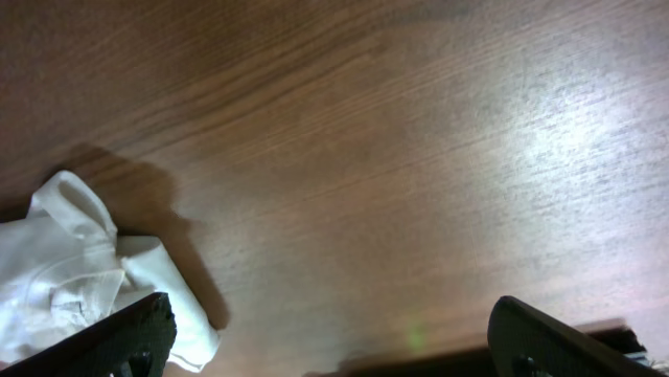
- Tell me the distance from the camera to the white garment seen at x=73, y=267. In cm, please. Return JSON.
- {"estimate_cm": 25.8}
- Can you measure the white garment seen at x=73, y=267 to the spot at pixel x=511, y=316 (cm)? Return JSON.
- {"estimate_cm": 30.0}
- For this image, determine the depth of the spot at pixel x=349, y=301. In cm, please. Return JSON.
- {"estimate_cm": 30.3}
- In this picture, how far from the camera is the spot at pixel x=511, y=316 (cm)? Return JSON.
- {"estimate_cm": 8.5}
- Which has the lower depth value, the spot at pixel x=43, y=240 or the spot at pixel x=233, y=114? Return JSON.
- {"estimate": "spot at pixel x=233, y=114"}
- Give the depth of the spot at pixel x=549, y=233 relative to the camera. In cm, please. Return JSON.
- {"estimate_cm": 24.5}
